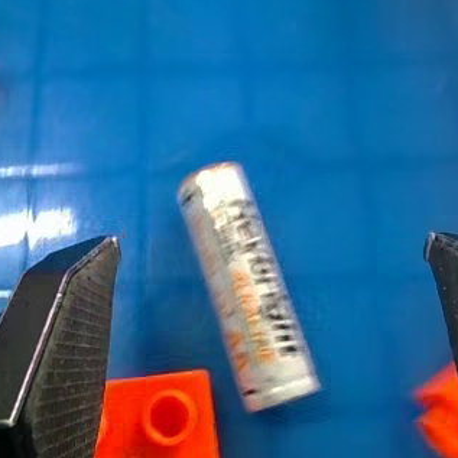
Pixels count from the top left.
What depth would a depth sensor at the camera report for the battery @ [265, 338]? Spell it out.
eleven centimetres

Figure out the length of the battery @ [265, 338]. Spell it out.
five centimetres

